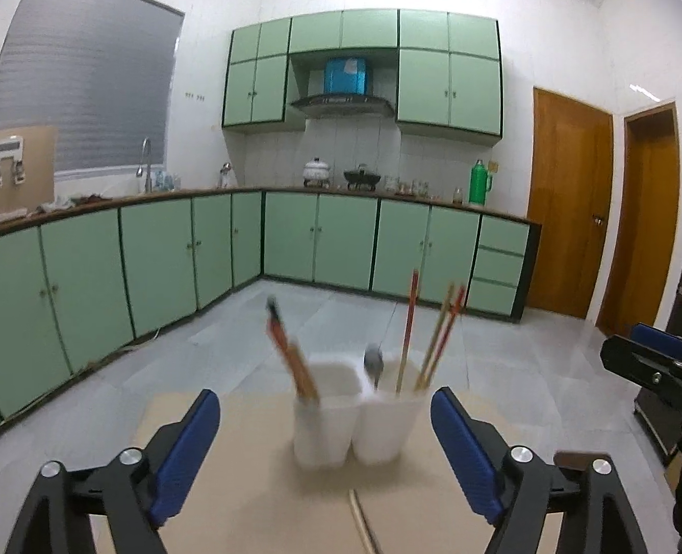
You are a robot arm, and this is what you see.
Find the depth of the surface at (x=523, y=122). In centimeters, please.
The surface at (x=523, y=122) sits about 213.9 centimeters away.
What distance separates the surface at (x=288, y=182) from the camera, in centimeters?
288.1 centimeters, roughly.
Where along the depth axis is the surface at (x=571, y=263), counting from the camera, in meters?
2.306 meters, roughly.
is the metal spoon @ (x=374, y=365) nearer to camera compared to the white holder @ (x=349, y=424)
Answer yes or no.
no
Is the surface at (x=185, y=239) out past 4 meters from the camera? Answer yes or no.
no
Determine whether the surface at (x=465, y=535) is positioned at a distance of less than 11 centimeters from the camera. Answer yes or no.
no
